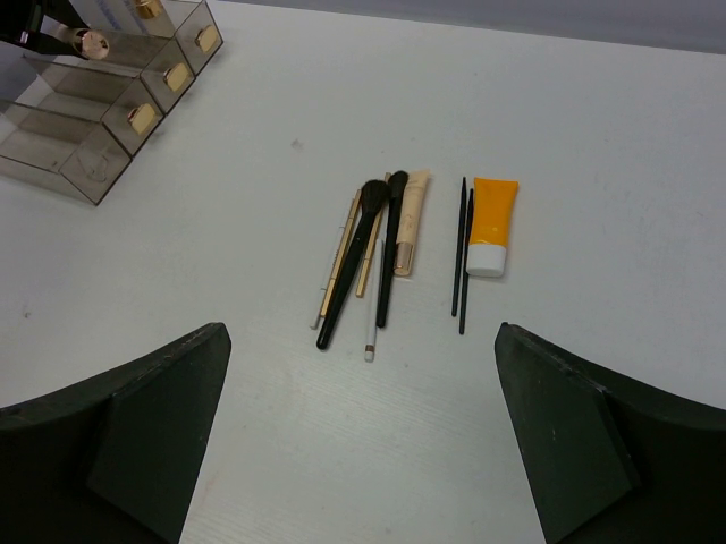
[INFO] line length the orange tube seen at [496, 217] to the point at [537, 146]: 115 mm
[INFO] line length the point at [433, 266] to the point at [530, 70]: 298 mm
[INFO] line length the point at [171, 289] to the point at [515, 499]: 375 mm
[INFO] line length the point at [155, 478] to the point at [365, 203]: 393 mm
